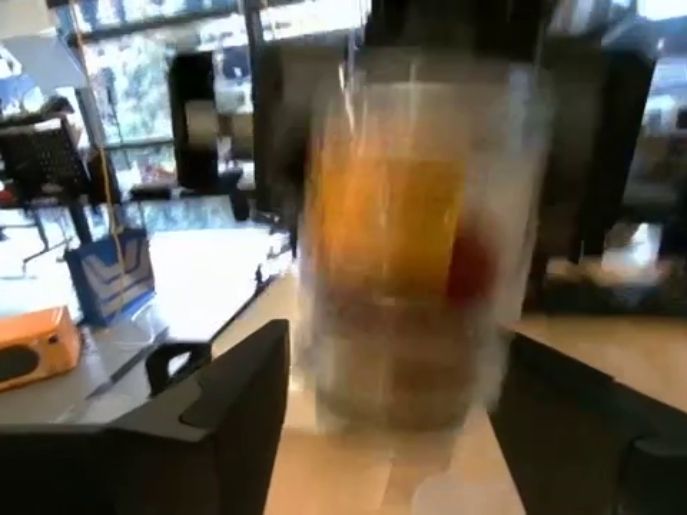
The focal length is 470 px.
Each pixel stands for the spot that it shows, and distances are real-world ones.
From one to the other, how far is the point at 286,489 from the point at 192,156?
30.3 centimetres

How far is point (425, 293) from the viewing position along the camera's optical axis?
7.5cm

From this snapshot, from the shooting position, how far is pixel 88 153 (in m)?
2.092

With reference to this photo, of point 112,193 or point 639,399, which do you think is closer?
point 639,399

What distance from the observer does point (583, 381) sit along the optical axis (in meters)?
0.075

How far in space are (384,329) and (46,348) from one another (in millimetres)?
2590

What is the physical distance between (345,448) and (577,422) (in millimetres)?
368

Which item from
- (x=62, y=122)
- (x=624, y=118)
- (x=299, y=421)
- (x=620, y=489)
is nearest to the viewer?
(x=620, y=489)

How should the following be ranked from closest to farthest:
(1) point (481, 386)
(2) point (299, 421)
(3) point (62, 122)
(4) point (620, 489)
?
(4) point (620, 489) < (1) point (481, 386) < (2) point (299, 421) < (3) point (62, 122)

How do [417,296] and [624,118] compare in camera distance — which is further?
[624,118]

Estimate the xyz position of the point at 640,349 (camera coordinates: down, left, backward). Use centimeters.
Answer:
(9.8, -31.4, -49.5)

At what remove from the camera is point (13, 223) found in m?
3.922

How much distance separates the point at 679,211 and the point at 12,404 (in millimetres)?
2582

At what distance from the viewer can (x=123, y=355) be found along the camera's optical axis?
2368mm

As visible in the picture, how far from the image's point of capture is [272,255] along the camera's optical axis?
338.5cm

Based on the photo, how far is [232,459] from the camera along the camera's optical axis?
0.218 feet

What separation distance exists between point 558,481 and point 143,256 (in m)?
3.144

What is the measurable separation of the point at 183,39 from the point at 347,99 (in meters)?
3.546

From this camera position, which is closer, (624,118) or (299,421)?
(624,118)

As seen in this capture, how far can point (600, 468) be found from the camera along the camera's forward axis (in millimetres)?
64

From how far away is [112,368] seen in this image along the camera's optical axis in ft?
7.468

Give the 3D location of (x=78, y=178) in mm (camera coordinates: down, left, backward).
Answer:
(-367, 1227, -2096)

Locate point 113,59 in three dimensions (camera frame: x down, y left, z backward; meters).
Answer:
(-1.401, 1.625, -3.219)
